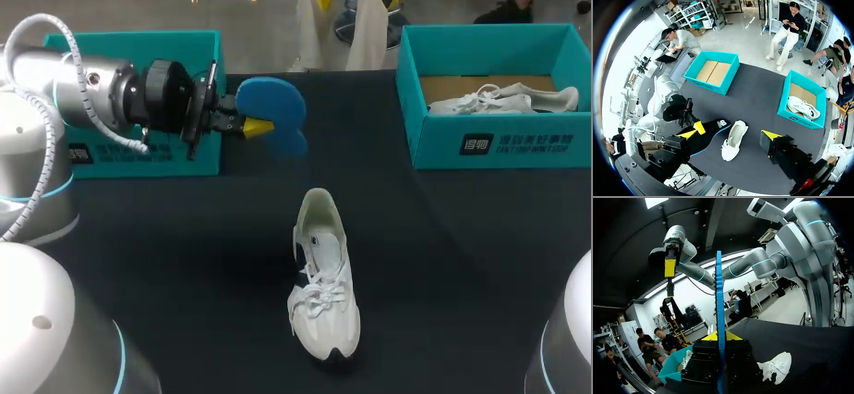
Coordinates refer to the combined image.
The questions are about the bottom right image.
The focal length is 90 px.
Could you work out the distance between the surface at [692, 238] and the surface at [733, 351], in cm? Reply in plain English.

About 305.5 cm.

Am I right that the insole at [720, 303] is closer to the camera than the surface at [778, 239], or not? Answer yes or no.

yes

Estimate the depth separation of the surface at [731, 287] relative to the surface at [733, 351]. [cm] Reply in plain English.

The surface at [731, 287] sits 343.0 cm further back.

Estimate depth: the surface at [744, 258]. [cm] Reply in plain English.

Close to 46.0 cm.

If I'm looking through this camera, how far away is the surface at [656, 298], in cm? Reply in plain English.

The surface at [656, 298] sits about 282.5 cm away.

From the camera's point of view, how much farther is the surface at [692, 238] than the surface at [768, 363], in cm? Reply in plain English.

The surface at [692, 238] is 195.2 cm farther back.

